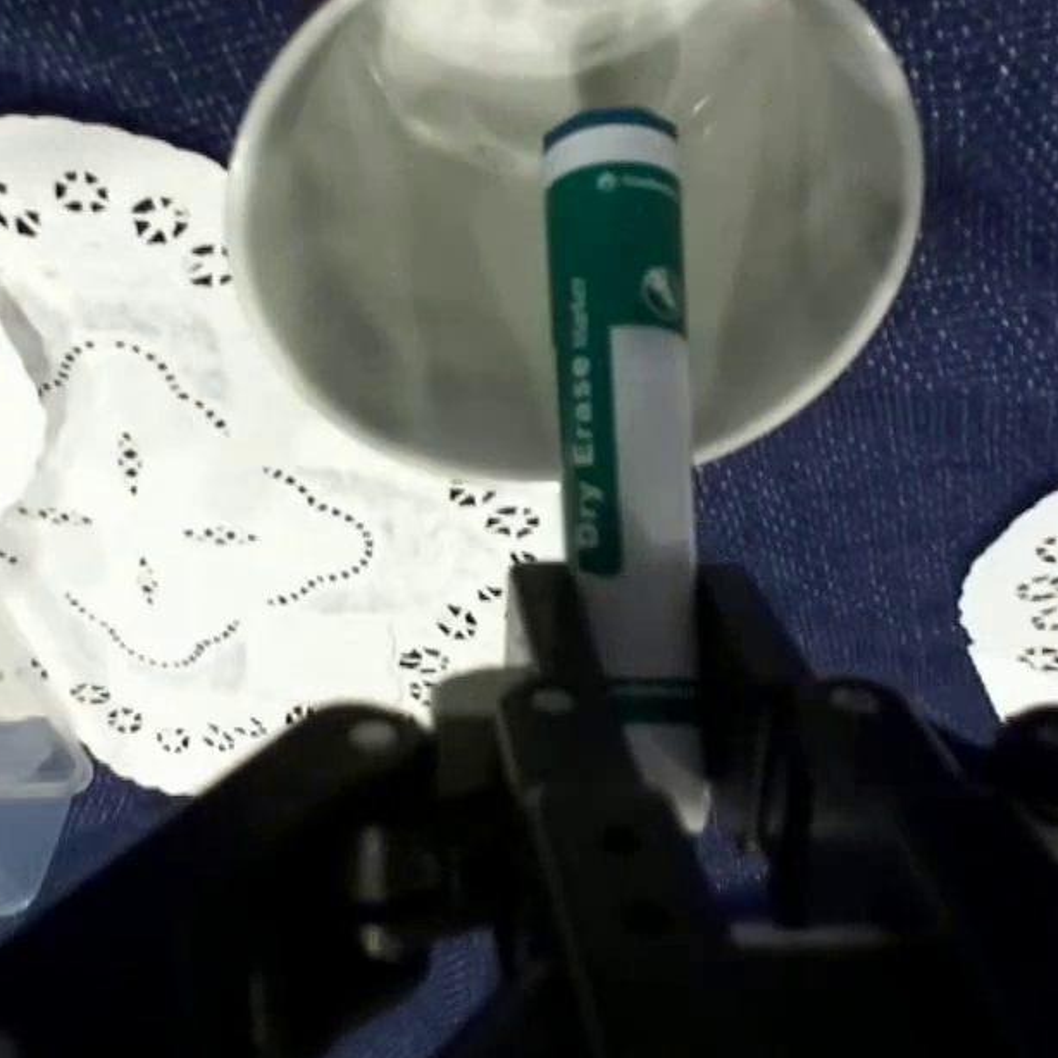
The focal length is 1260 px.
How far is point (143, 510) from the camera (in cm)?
34.5
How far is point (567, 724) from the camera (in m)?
0.124
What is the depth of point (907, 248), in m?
0.168
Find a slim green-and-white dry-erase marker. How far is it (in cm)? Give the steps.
Location: (612, 147)
Edges: (561, 472), (692, 465)
Size in pixels = sqrt((692 - 561)^2 + (472 - 465)^2) = 131 px
True size ≈ 1.7 cm
Depth = focal length * true size / size in pixels = 1260 * 1.7 / 131 = 16.4 cm
